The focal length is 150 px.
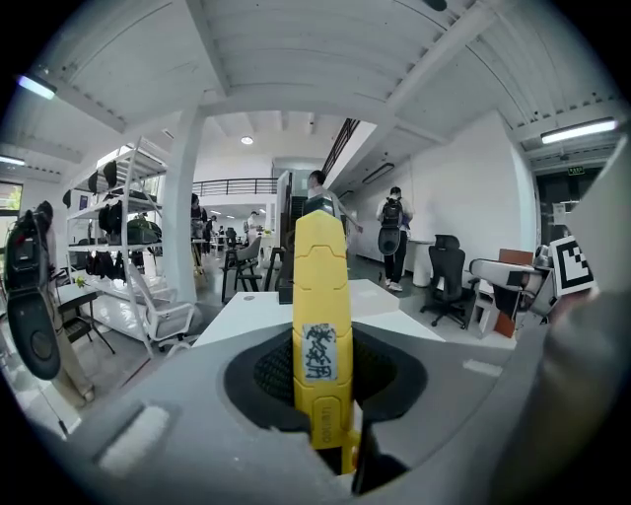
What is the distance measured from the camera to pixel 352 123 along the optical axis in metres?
2.54

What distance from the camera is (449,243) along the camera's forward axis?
135.6 centimetres

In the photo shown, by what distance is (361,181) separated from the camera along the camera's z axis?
13.927 feet

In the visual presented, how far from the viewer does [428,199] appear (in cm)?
227.3

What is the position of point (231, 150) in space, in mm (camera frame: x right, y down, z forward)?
(-3402, -3841, 4729)

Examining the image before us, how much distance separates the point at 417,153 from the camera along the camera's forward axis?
7.647ft

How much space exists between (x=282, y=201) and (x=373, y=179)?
2254mm

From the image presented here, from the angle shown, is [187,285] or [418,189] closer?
[187,285]

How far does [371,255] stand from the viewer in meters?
4.42

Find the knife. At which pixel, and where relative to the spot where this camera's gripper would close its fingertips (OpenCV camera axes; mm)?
(318, 324), offset (-7, -15, -40)

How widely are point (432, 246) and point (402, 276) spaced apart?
4.283 ft

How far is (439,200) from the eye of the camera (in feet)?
6.68

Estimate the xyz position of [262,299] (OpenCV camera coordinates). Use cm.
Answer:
(-28.3, 26.4, 71.5)

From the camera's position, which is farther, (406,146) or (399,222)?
(406,146)

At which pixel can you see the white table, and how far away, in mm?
[243, 319], 516 mm

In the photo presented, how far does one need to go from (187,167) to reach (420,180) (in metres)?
3.62

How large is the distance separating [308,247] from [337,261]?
19mm

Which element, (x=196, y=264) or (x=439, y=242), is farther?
(x=196, y=264)

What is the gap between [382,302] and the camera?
1.900ft
